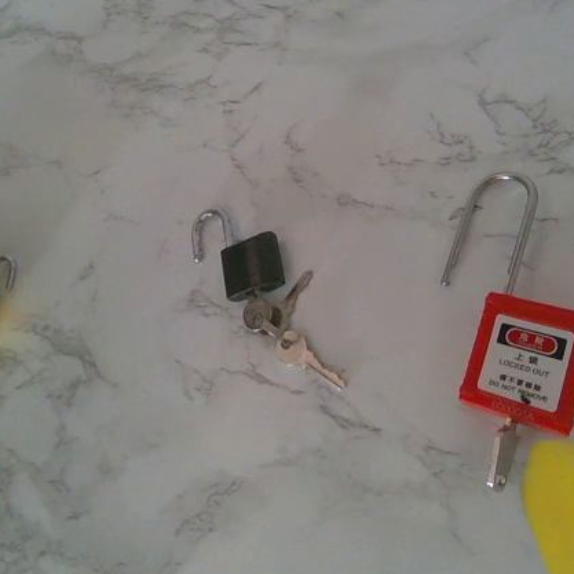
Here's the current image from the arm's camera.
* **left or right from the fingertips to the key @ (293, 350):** Right.
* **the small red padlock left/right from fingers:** Right: 103 mm.
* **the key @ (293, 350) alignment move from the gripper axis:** Right: 18 mm and down: 79 mm.
